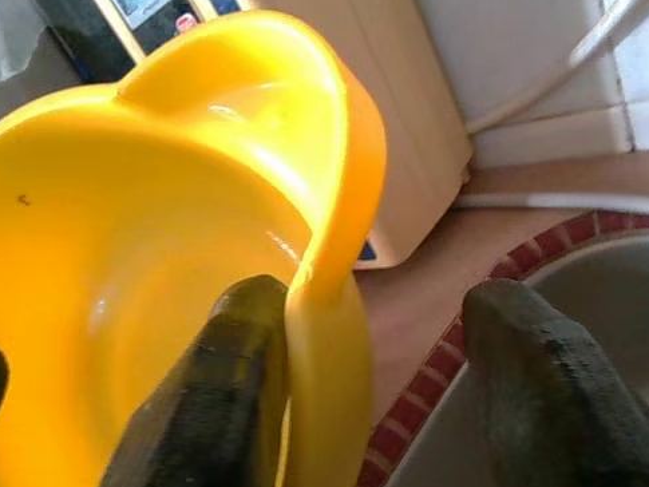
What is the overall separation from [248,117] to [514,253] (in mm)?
283

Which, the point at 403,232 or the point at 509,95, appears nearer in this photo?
the point at 403,232

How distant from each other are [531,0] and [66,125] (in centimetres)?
34.3

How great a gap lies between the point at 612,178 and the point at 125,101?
34.9 cm

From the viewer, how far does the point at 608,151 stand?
0.38 metres

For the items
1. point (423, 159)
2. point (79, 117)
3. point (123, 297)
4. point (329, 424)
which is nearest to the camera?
point (329, 424)

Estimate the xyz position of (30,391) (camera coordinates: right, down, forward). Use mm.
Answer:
(-80, 40, 142)

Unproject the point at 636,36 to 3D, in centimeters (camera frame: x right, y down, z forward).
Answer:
(19.4, -12.9, 32.8)

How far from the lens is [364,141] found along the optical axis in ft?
0.25

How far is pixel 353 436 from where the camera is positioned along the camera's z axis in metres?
0.09

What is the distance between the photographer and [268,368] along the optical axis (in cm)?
7.4

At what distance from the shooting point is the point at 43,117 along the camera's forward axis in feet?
0.34

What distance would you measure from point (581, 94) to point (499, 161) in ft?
0.29

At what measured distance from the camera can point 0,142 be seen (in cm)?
11.0

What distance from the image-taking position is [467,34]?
39.8 centimetres

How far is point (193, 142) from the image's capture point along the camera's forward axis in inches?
4.16

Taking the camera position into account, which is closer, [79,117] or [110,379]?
[79,117]

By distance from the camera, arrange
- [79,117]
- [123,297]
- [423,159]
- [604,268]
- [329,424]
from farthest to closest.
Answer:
[423,159]
[604,268]
[123,297]
[79,117]
[329,424]

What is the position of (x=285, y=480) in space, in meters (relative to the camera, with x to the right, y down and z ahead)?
(-0.006, 0.036, 0.078)

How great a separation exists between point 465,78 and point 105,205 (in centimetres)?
35.7

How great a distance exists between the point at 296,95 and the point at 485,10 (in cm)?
34.2

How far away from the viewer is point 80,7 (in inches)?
15.34

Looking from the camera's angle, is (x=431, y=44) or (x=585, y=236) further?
(x=431, y=44)
